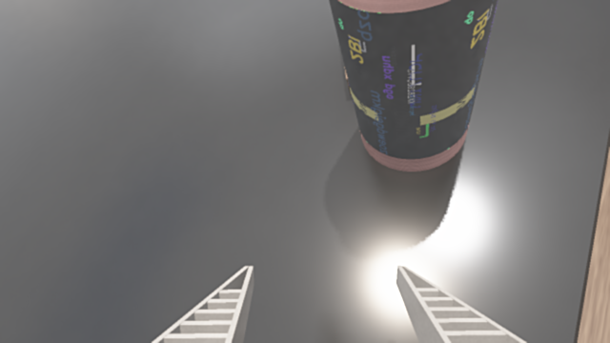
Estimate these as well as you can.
(1) Which one is less deep in the scene, the surface at (56, 331) or the surface at (37, 216)?
Solution: surface at (56, 331)
(2) what depth is the surface at (172, 37) at
Give it in m.
Solution: 0.358
(3) Do you think the surface at (133, 278) or the surface at (280, 113) is closer to the camera?
Solution: surface at (133, 278)
(4) Quick one: depth of the surface at (2, 132) (m)?
Solution: 0.361
(5) depth from camera for the surface at (571, 178)
Give it in m.
Solution: 0.181
